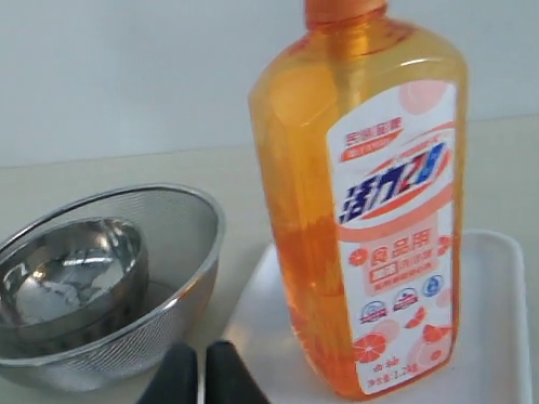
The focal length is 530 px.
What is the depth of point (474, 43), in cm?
55.0
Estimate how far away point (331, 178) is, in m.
0.24
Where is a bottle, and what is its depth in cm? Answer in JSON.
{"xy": [359, 107], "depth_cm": 22.7}
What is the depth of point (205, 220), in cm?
45.2
